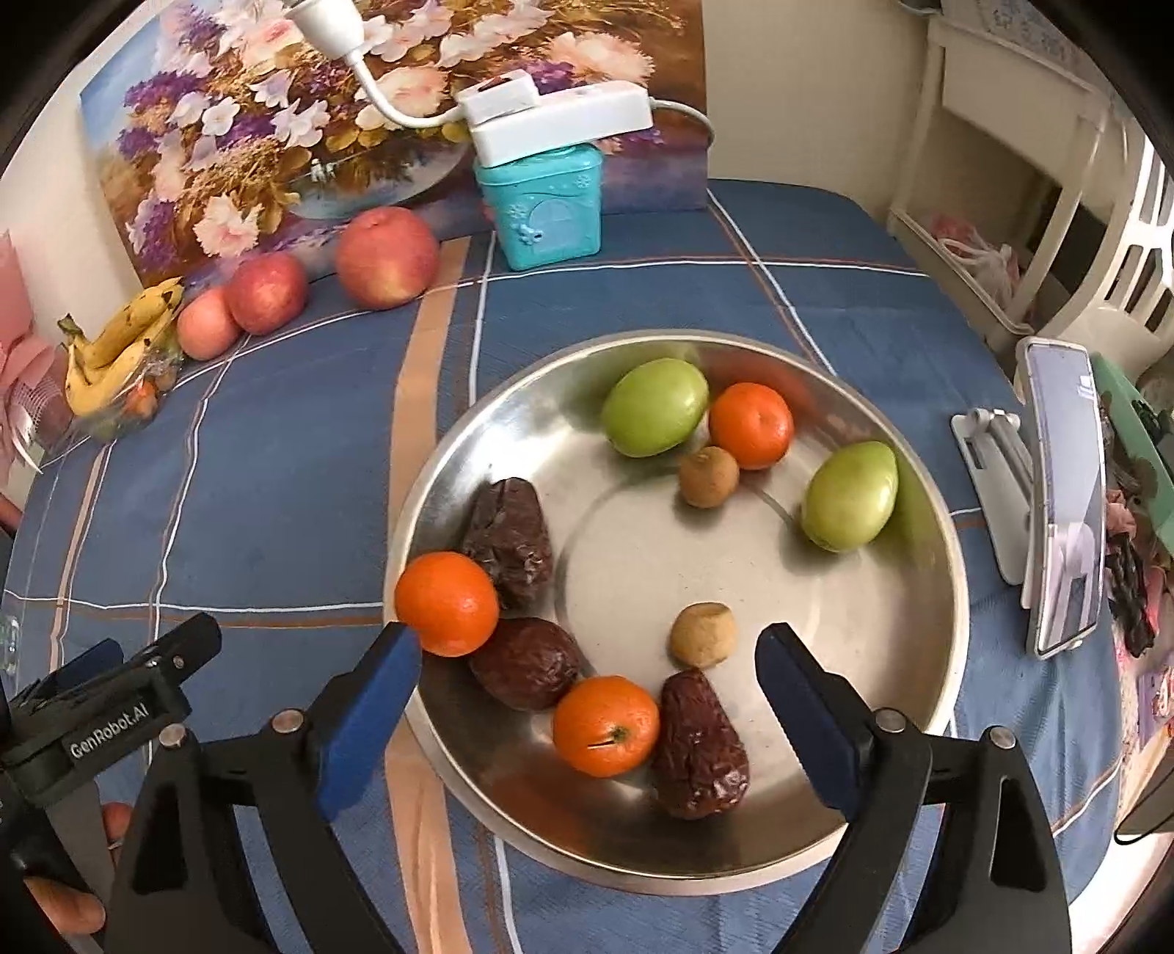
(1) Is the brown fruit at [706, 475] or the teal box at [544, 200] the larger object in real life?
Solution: The teal box.
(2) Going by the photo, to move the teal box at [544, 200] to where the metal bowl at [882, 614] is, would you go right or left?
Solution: Right.
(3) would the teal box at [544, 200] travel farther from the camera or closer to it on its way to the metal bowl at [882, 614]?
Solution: Closer.
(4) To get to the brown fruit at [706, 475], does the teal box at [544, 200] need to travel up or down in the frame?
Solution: Down.
